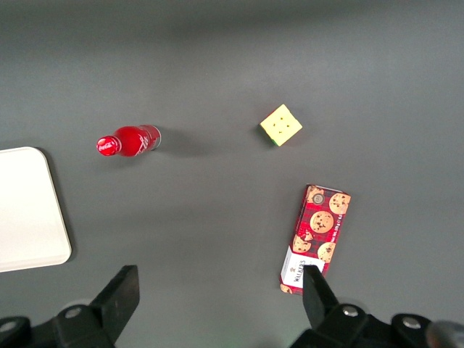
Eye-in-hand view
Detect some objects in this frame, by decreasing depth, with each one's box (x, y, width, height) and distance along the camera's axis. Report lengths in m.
white tray: [0, 147, 71, 125]; 0.615 m
red cookie box: [280, 184, 71, 110]; 0.570 m
yellow cube: [260, 104, 42, 42]; 0.517 m
red bottle: [96, 125, 65, 32]; 0.429 m

